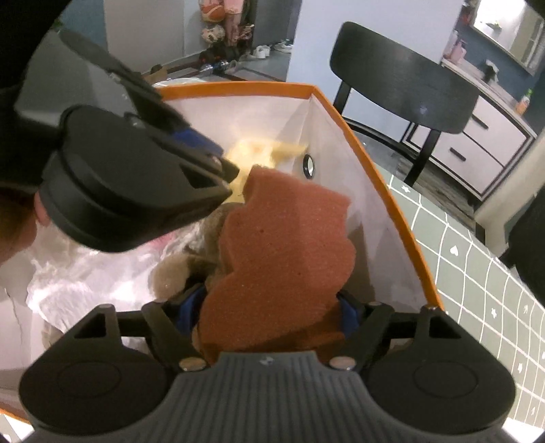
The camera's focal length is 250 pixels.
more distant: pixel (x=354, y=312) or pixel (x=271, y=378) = pixel (x=354, y=312)
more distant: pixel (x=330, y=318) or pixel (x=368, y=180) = pixel (x=368, y=180)
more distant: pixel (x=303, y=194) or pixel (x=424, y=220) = pixel (x=424, y=220)
